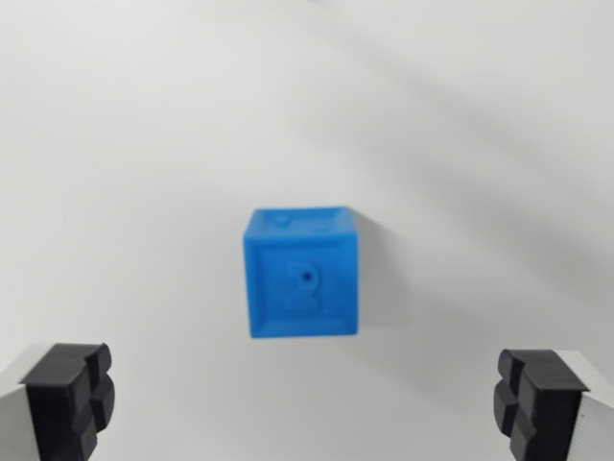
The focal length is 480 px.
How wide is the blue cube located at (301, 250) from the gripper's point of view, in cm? around 5.2 centimetres
